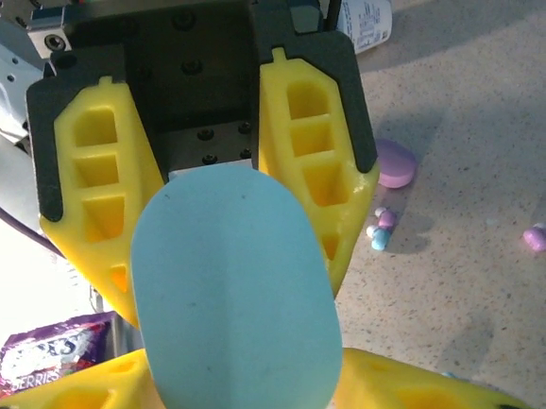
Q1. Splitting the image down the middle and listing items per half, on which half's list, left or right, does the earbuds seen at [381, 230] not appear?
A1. Left

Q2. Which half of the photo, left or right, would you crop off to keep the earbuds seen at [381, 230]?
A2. Left

